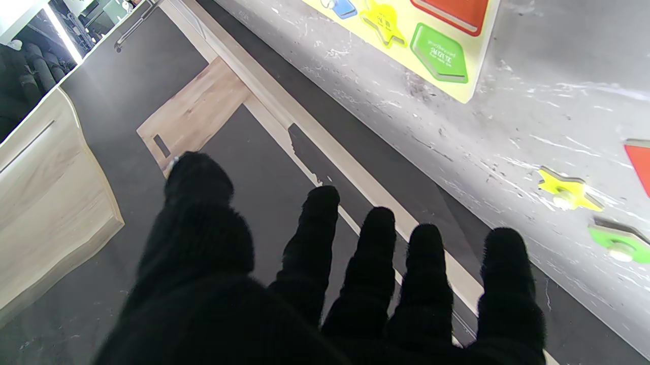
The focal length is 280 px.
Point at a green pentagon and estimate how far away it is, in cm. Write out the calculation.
Pixel: (440, 52)
Edge pixels: (410, 41), (466, 71)
Size in pixels = sqrt((466 - 410)^2 + (71 - 41)^2) = 64 px
Physical size: about 4.4 cm
Distance = focal length * physical size / size in pixels = 280 * 4.4 / 64 = 19.2 cm
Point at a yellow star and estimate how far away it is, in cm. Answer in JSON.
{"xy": [565, 188], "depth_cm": 18.9}
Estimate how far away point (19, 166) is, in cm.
68.5
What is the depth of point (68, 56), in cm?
255.9
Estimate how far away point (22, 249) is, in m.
0.611
